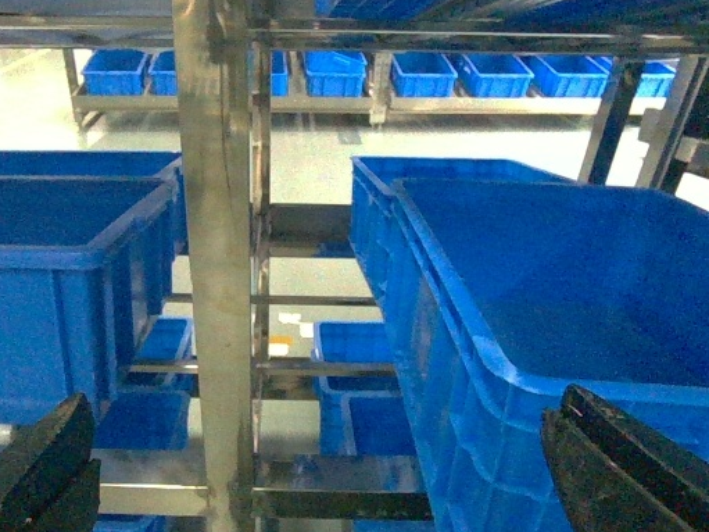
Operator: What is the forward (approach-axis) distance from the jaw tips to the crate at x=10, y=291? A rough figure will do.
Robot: 0.31m
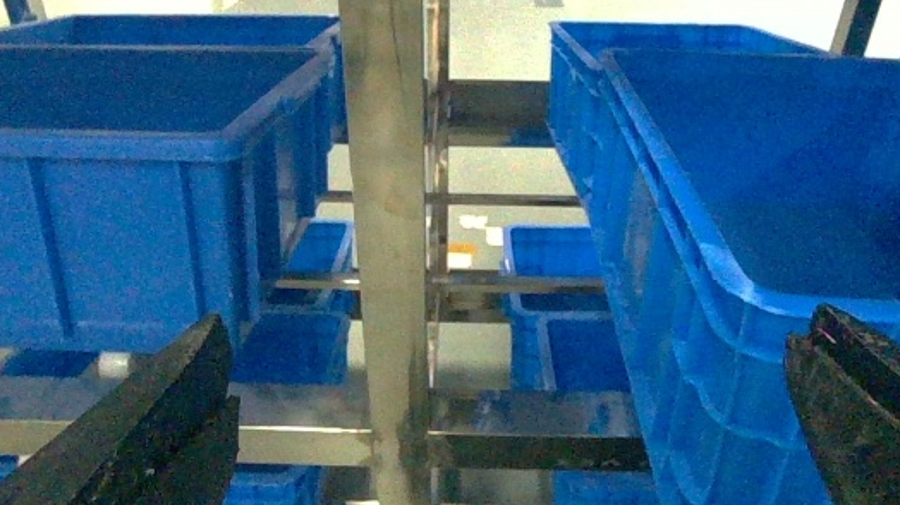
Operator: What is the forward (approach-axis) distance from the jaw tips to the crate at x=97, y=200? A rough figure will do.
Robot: 0.31m
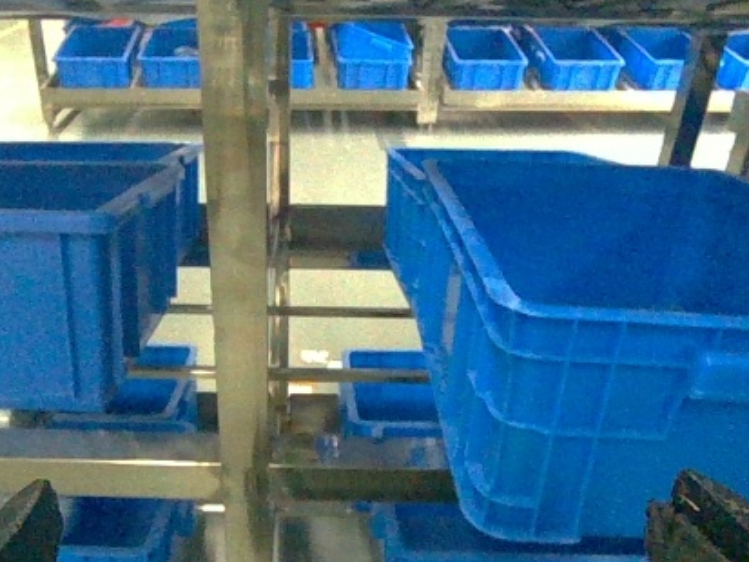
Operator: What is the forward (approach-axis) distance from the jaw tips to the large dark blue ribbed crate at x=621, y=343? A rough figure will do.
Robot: 0.27m
